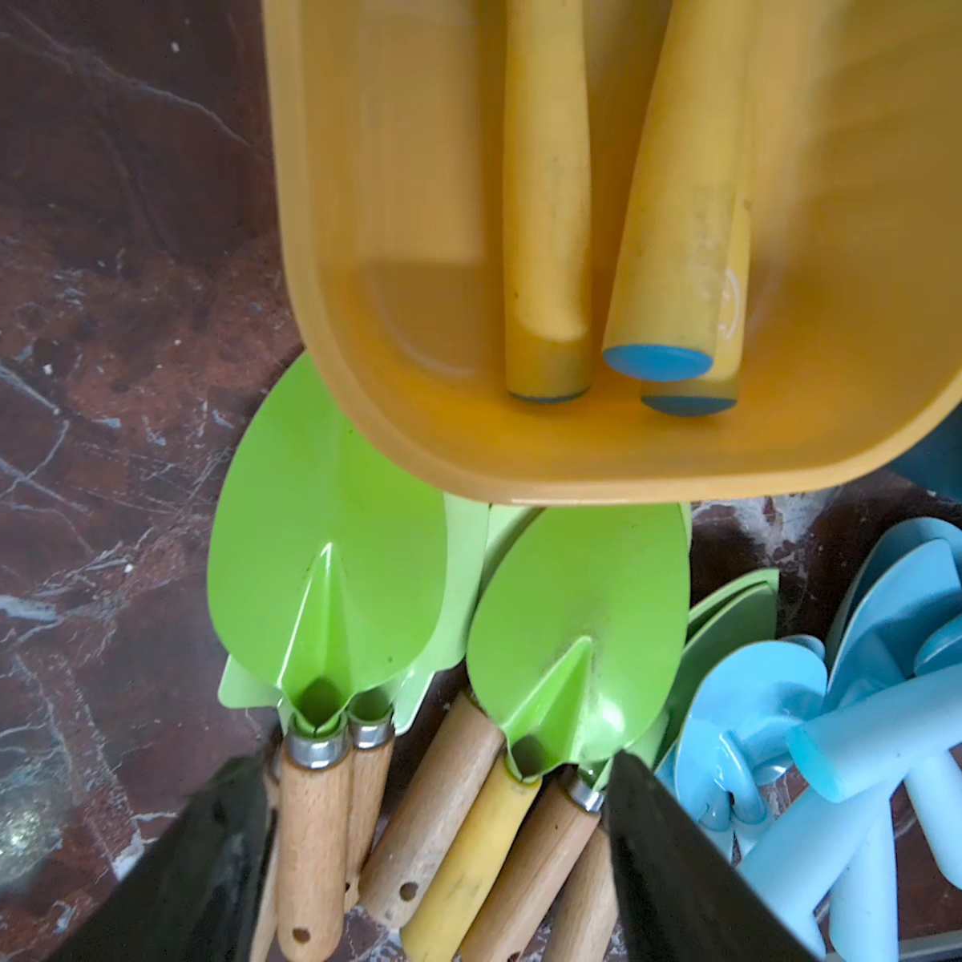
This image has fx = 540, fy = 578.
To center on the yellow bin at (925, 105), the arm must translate right.
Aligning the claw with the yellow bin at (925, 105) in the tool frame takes 12.5cm to the right and 10.5cm up.
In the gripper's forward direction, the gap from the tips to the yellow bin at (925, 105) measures 10.0cm.
